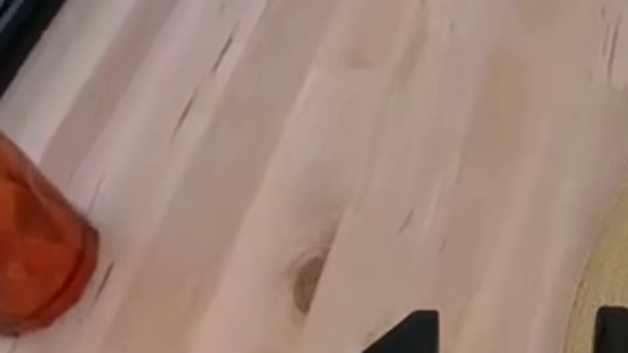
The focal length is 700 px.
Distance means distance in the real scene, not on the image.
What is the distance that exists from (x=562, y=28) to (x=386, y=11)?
0.090 m

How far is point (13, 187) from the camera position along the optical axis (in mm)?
300

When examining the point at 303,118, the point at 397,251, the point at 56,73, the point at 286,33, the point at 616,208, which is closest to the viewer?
the point at 616,208

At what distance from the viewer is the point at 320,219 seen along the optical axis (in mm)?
300

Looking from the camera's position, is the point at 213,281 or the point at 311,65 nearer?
the point at 213,281

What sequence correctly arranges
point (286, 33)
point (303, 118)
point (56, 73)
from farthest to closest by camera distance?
point (56, 73) > point (286, 33) > point (303, 118)

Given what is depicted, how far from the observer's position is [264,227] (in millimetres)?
308

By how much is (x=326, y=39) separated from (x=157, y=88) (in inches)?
3.67

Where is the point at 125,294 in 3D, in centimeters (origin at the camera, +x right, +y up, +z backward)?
(-7.9, -5.1, -31.9)

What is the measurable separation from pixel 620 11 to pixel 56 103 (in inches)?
11.65

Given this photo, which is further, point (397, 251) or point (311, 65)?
point (311, 65)

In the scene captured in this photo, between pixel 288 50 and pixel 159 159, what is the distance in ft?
0.271

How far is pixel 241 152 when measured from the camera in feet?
1.111

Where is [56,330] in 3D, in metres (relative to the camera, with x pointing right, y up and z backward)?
(-0.108, -0.067, -0.322)

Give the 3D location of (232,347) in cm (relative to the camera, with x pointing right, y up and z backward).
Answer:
(-3.1, -6.8, -28.2)

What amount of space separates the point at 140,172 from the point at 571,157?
0.204 meters

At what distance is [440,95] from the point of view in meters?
0.312

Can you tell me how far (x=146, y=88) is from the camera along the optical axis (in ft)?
1.277

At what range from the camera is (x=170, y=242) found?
32.4cm

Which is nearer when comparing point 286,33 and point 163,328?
point 163,328

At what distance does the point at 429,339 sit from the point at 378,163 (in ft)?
0.703

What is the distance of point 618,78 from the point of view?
0.279 m

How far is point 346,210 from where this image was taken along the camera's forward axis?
296 mm
